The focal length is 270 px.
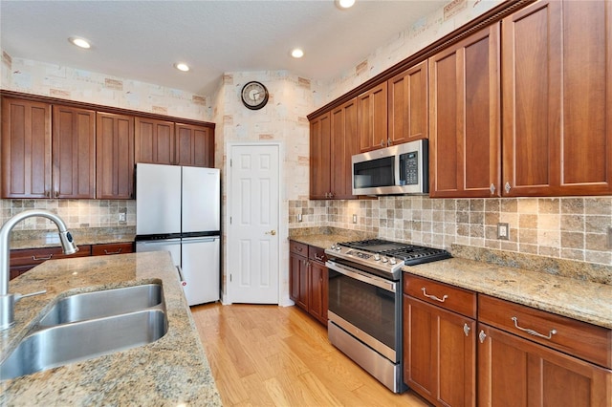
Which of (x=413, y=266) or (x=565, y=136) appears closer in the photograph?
(x=565, y=136)

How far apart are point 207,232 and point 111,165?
1.43 meters

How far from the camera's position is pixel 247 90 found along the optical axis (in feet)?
11.7

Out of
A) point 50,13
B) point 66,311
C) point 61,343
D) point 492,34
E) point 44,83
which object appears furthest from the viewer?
point 44,83

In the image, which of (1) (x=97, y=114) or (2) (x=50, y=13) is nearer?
(2) (x=50, y=13)

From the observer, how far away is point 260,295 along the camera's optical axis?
3.54 m

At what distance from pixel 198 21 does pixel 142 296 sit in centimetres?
245

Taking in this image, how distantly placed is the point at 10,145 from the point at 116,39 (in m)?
1.63

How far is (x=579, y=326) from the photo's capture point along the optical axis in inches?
45.4

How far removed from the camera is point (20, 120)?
3000 mm

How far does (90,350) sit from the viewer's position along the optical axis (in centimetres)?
116

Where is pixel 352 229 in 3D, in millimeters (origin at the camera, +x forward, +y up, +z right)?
(3396, -326, 574)

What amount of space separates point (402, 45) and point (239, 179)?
7.79 feet

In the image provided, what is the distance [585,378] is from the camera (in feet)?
3.76

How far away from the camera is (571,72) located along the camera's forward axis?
54.6 inches

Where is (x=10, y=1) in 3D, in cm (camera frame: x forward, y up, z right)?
(228, 168, -246)

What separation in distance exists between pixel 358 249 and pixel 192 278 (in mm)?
2217

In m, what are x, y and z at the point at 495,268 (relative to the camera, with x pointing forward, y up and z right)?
(1.84, -0.44, 1.28)

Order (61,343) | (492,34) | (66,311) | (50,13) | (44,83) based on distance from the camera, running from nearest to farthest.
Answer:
(61,343)
(66,311)
(492,34)
(50,13)
(44,83)

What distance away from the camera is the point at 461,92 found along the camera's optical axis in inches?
73.7

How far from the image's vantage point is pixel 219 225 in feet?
12.1

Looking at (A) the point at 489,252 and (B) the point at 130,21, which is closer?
(A) the point at 489,252

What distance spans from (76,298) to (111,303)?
152mm
